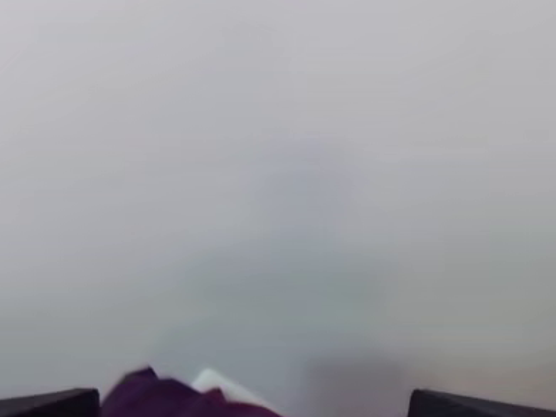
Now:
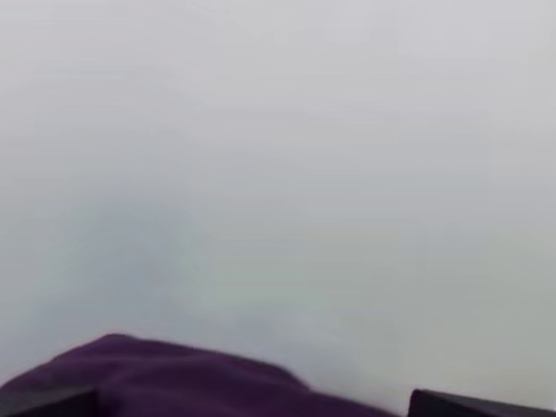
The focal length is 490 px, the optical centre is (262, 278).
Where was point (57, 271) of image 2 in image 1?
[173, 320]
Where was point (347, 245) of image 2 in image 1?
[358, 265]
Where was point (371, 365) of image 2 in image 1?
[405, 338]
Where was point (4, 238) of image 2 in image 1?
[135, 309]
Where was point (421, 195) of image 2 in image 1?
[404, 220]
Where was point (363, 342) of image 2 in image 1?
[392, 324]
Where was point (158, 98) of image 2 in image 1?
[203, 213]
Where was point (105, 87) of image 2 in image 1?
[169, 215]
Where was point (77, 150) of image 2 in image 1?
[164, 253]
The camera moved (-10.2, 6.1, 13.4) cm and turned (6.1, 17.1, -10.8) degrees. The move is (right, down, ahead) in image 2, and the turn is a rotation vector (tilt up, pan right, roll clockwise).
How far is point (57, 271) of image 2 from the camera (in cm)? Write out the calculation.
In image 1: (173, 320)
Lens distortion: too large to triangulate
Estimated depth: about 26.4 cm
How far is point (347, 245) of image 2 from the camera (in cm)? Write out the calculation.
In image 1: (358, 265)
Lens distortion: small
Without the rotation = (358, 265) rotated by (-6.1, -17.1, 10.8) degrees = (207, 321)
Disparity in x = 207 - 347 = -140 px
Pixels from centre = 207 - 262 = -55 px
Depth = (focal length * move right - pixels from centre * move ahead) / disparity = (490 * (-10.2) - (-55) * 13.4) / (-140) = (-4998 - (-737)) / (-140) = -4261 / (-140) = 30.4 cm
